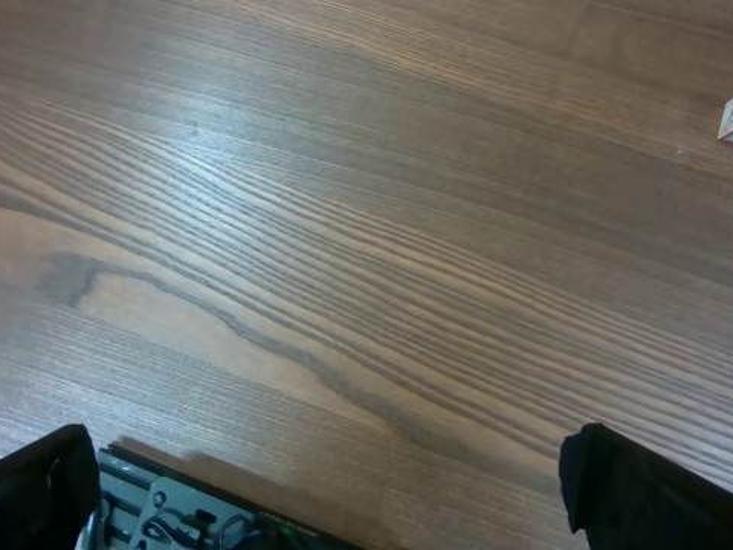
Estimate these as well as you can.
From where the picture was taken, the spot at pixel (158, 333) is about 379 millimeters away.
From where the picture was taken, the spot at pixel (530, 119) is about 394 millimeters away.
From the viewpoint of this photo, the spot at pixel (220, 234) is 386 millimeters away.
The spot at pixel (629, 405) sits 370 millimeters from the camera.
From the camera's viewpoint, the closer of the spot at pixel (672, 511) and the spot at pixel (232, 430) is the spot at pixel (672, 511).
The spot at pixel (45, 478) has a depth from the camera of 76 millimeters.
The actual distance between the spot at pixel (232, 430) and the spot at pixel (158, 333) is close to 95 millimeters.
